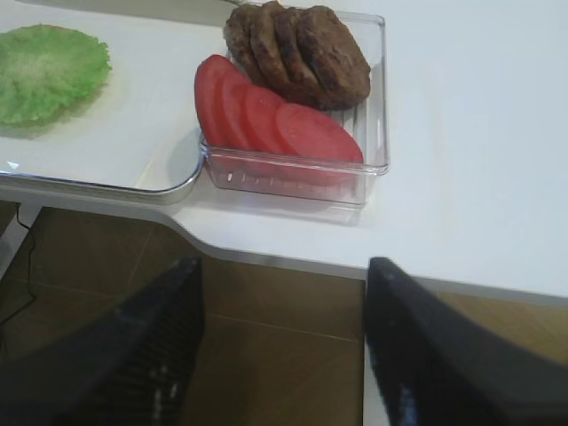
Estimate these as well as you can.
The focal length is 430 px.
> Which way and how far, on each of its three axes, should the hand travel to reach the lettuce? No need to be exact. Don't use digits.
two hundred millimetres left, thirty-two millimetres up, two hundred eighty-four millimetres forward
